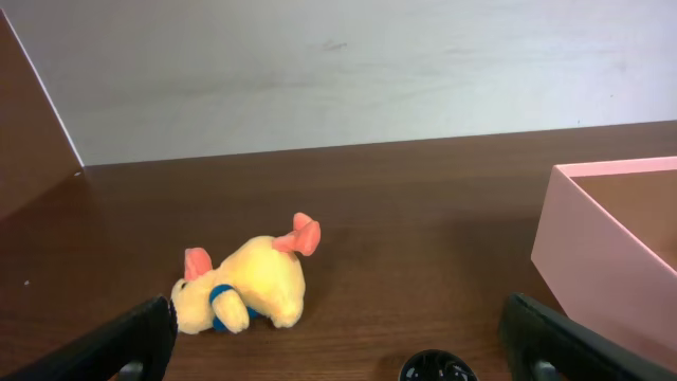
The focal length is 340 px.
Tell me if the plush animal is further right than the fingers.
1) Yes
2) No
2
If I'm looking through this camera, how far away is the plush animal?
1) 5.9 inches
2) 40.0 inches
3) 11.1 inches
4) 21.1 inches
3
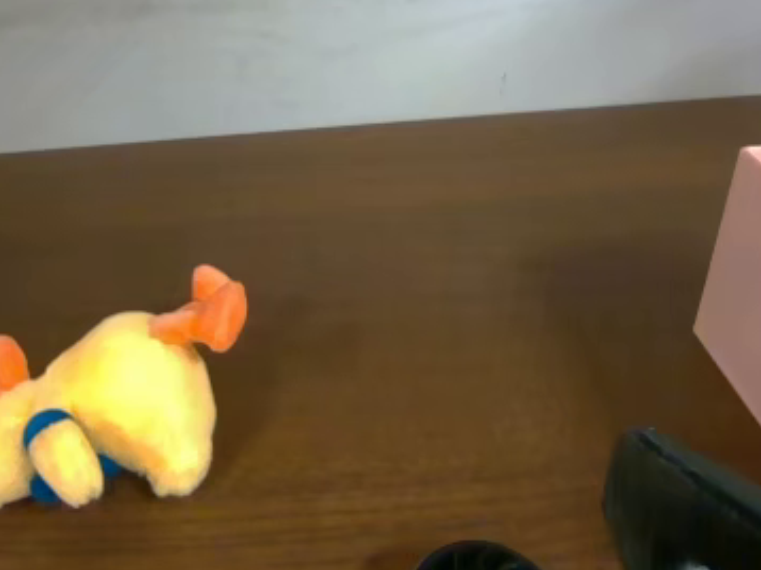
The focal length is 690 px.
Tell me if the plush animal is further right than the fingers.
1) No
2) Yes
1
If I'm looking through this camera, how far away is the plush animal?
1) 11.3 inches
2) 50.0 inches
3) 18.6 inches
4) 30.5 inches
1
